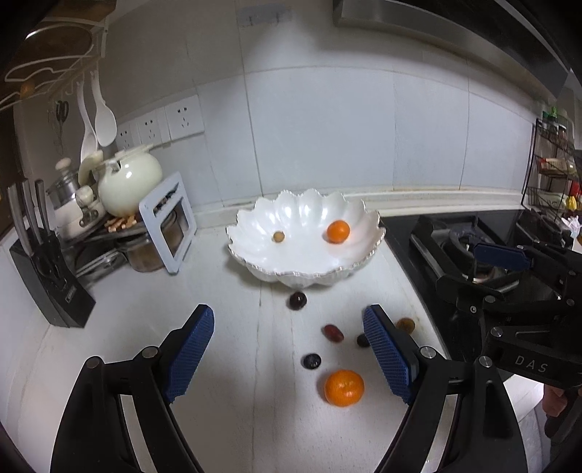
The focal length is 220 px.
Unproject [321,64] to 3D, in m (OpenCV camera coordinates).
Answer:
(0.070, -0.385, 0.352)

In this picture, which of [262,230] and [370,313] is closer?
[370,313]

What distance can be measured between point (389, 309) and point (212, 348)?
269 mm

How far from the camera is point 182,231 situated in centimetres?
50.0

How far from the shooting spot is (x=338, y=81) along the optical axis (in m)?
0.376

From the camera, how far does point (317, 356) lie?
25.2 cm

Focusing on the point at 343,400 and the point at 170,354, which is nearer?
the point at 170,354

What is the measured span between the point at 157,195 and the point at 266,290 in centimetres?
26.8

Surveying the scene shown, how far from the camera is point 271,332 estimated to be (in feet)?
0.993

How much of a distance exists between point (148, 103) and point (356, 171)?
1.757 ft

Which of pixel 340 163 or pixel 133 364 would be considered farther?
pixel 340 163

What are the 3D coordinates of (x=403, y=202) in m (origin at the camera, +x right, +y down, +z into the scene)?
(0.313, -0.121, 0.542)

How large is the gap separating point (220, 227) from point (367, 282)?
38.1 cm

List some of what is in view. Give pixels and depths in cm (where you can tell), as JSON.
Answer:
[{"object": "black knife block", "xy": [47, 266]}, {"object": "cream teapot", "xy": [129, 184], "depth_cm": 34.0}, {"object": "tiny tan fruit", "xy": [278, 237], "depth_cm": 45.2}, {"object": "gas stove", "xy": [469, 247], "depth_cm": 32.7}, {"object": "tangerine", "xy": [344, 388], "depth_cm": 19.5}, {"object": "dark blue berry", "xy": [312, 361], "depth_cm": 24.7}]

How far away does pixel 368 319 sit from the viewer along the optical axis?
109mm

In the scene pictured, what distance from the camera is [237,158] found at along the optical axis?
18.82 inches

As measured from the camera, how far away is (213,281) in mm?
399

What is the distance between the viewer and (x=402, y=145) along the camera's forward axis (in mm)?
463
